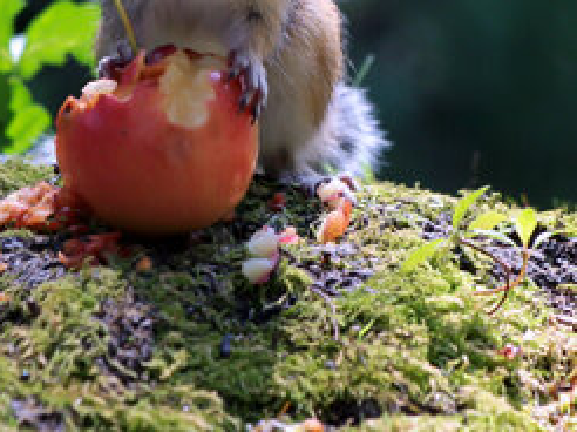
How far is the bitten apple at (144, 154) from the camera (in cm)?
206.3
